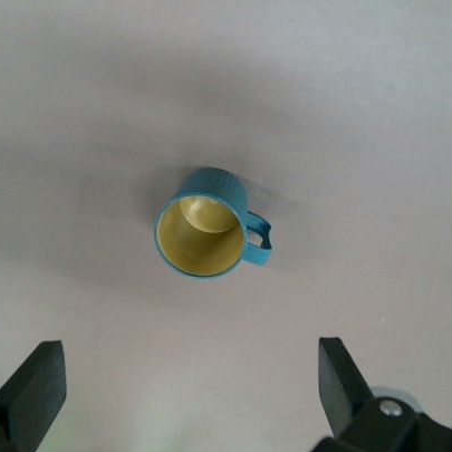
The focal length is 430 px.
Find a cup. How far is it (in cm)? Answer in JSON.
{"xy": [209, 238], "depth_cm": 46.2}
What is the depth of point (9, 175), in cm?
48.3
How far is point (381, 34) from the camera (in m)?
0.395
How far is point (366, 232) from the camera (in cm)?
45.5
